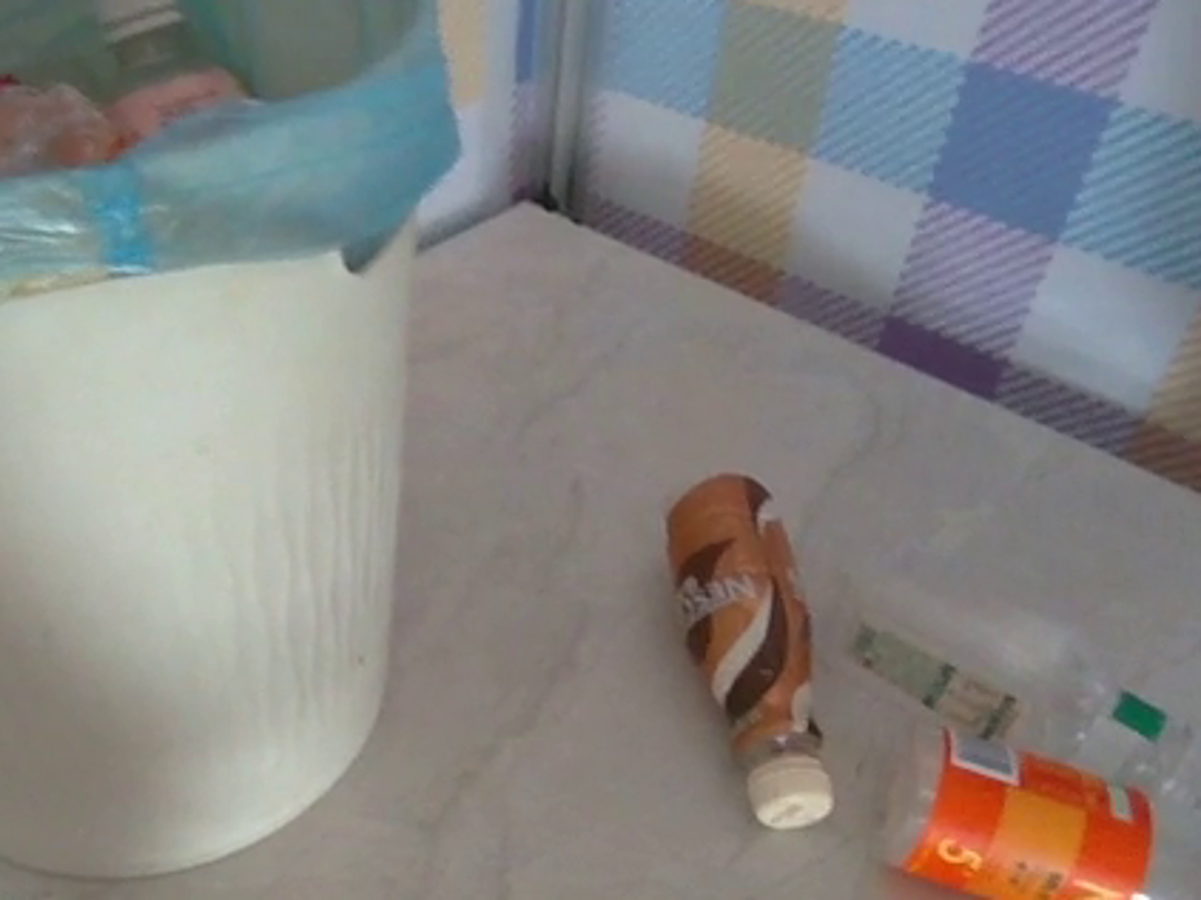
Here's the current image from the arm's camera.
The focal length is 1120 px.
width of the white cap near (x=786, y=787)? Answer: 3.1 cm
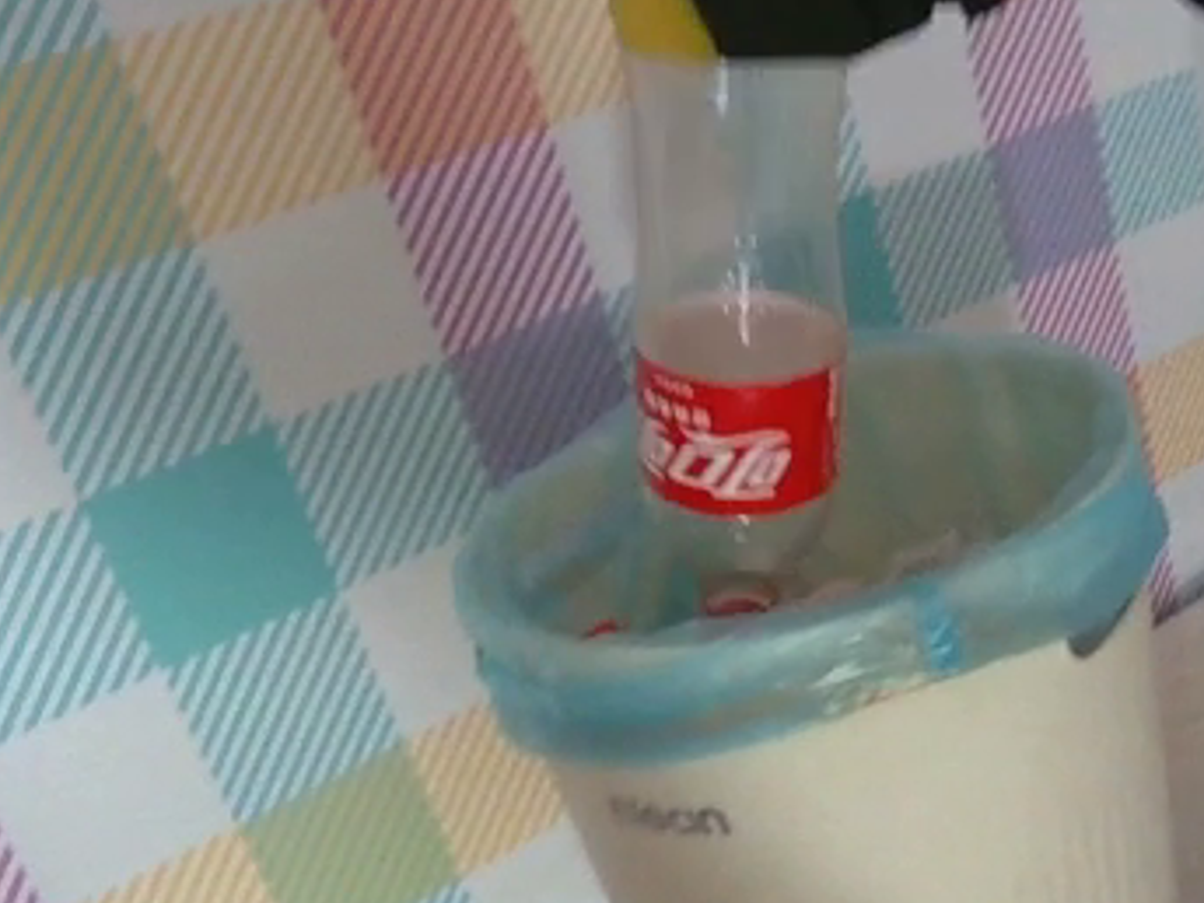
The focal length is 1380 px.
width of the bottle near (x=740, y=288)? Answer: 5.5 cm
